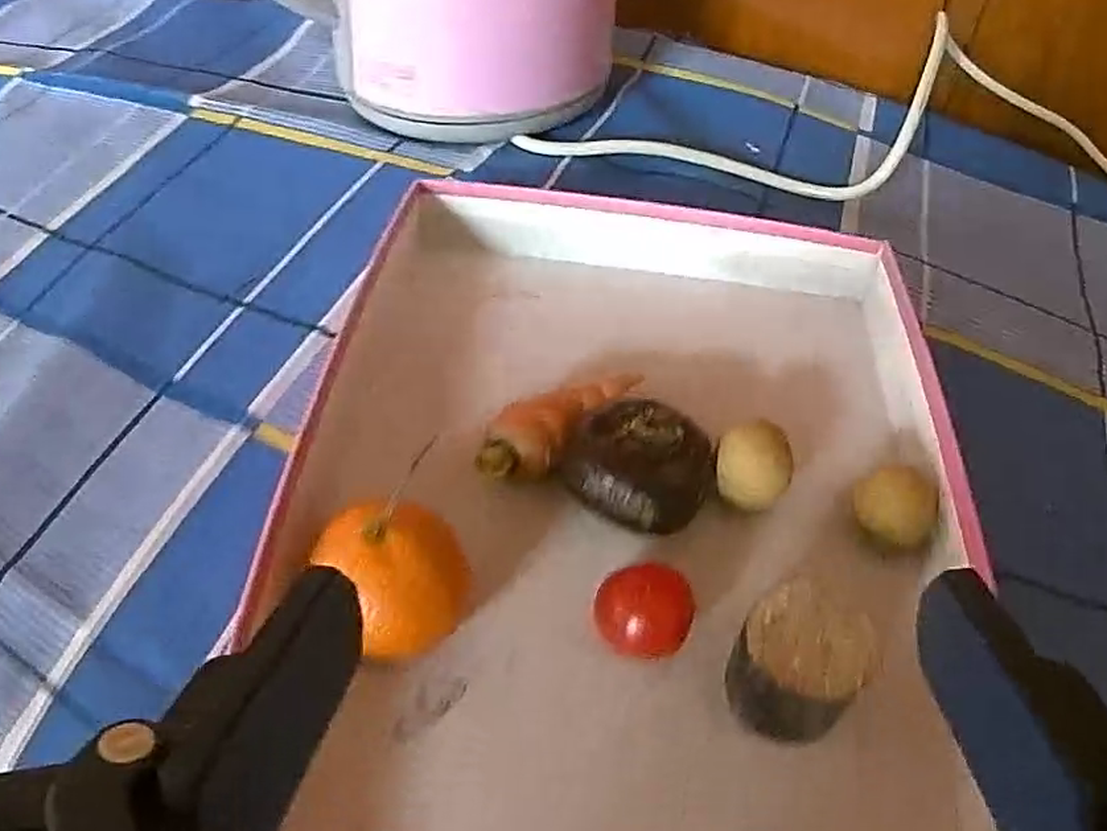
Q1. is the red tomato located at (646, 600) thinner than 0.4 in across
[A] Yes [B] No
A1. [B]

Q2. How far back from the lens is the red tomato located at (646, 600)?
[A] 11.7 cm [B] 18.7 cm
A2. [B]

